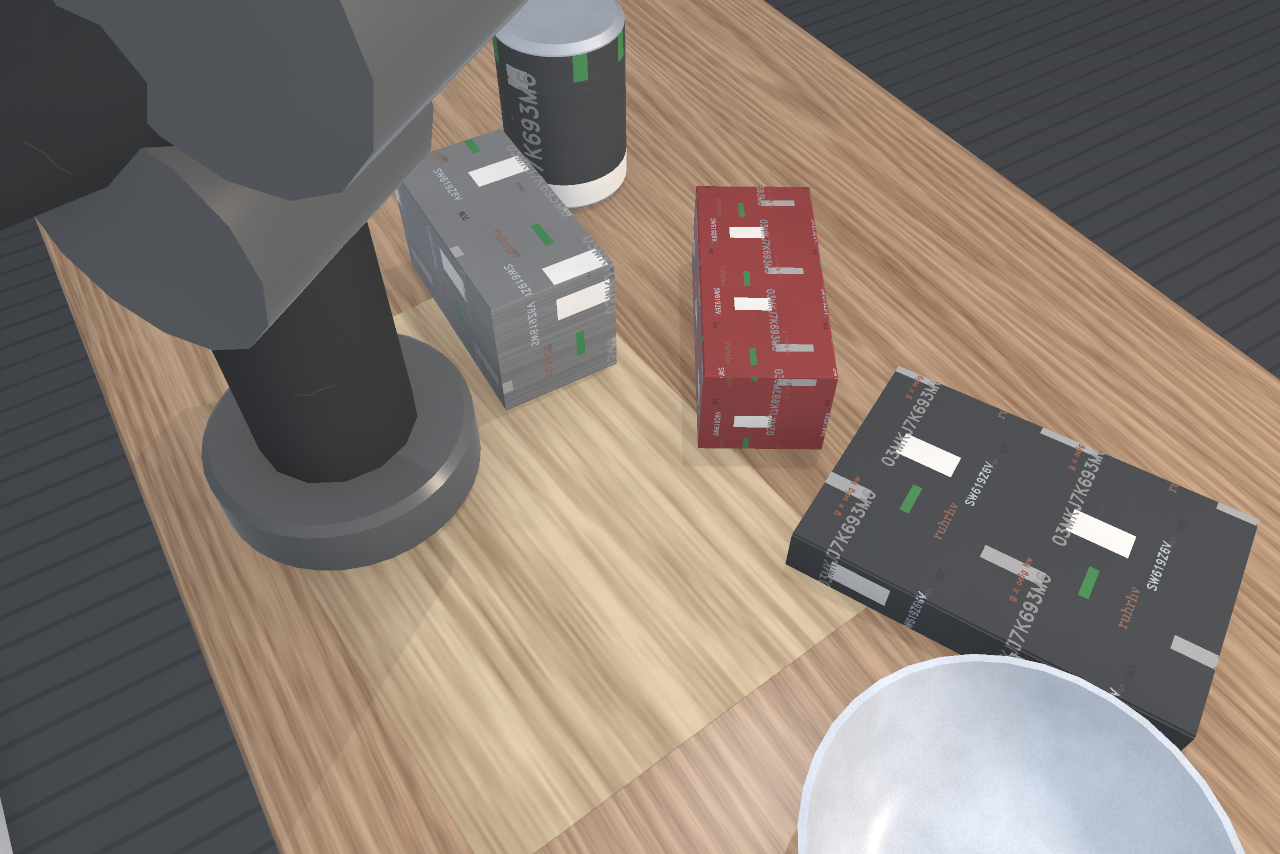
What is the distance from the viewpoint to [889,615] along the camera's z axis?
44.3 centimetres

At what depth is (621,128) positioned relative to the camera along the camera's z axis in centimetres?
59.7

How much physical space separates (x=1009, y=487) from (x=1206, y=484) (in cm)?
11.3

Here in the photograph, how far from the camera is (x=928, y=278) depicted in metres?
0.582

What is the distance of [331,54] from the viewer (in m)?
0.229

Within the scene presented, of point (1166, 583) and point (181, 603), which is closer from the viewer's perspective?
point (1166, 583)

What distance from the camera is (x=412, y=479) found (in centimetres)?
44.7

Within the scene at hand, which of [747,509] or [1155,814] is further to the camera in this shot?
[747,509]

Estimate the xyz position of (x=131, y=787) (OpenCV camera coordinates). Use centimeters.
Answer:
(-59.2, 41.9, 117.3)

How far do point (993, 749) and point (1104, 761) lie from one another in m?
0.039

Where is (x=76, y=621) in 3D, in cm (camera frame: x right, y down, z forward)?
(-73.0, 25.2, 130.6)

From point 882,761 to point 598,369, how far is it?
0.245 meters

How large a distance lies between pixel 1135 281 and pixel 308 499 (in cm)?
46.7

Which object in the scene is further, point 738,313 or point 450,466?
point 738,313

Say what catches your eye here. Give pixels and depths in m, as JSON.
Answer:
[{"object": "box", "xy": [509, 267], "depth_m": 0.480}, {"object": "book", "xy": [1029, 549], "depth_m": 0.437}]

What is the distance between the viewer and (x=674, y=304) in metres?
0.568

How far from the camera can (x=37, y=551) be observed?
1372 mm

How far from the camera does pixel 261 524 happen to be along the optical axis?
43.5 cm
